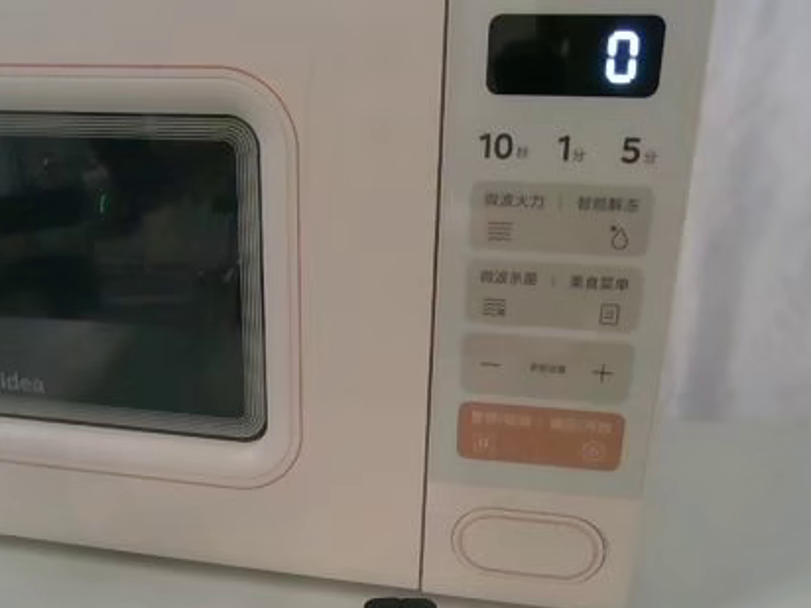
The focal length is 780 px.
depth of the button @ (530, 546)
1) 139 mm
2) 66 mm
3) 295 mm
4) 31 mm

3)

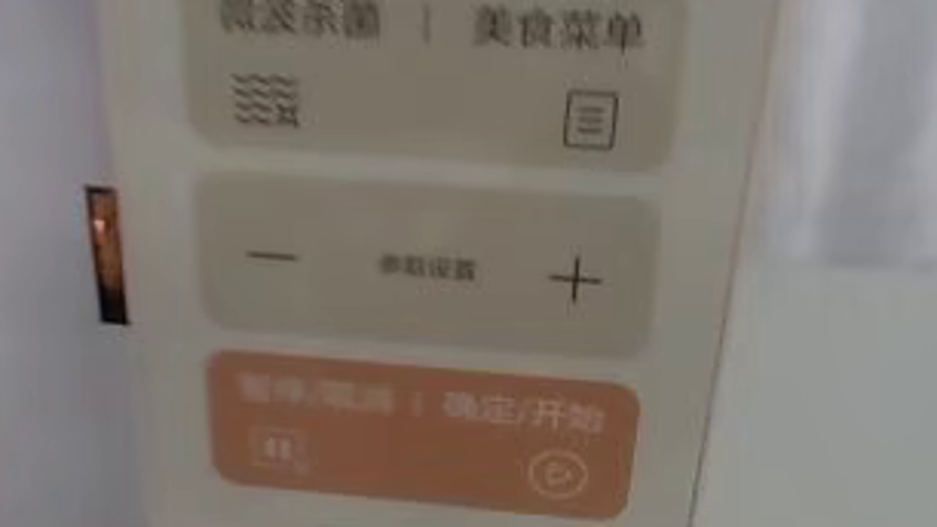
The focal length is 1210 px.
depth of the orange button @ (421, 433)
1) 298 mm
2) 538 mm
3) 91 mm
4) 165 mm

4)

